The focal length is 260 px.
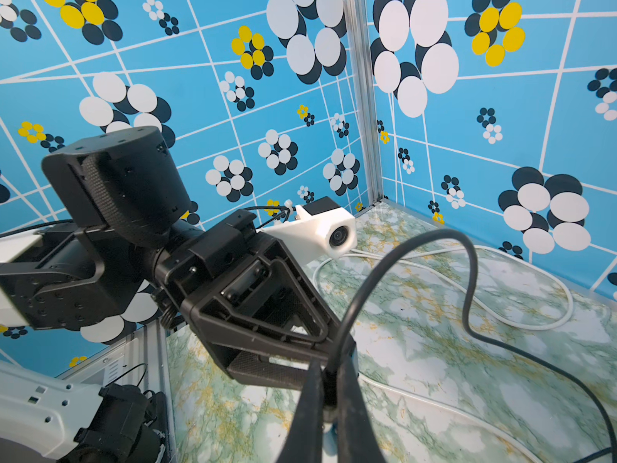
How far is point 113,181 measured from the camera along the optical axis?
15.8 centimetres

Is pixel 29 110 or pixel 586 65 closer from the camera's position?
pixel 586 65

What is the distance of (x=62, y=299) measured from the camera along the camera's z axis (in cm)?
19.6

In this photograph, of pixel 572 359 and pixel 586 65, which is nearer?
pixel 586 65

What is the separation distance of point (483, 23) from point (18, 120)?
0.812 meters

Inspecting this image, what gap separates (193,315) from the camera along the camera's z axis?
137 millimetres

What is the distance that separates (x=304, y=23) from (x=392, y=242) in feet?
1.799

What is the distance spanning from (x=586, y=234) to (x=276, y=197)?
2.160 ft

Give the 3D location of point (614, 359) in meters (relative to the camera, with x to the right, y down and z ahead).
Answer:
(0.456, 0.179, 0.368)

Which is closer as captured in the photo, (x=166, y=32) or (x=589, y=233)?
(x=589, y=233)

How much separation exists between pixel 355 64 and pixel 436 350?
66.7cm

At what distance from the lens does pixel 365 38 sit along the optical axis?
2.136 ft

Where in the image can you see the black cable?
(472,279)

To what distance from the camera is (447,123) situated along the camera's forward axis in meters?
0.564

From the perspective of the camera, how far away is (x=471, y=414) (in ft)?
1.184

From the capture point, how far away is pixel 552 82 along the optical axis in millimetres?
389

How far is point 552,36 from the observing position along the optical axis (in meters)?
0.366

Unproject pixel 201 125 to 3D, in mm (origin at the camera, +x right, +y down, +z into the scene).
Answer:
(-237, -222, 582)
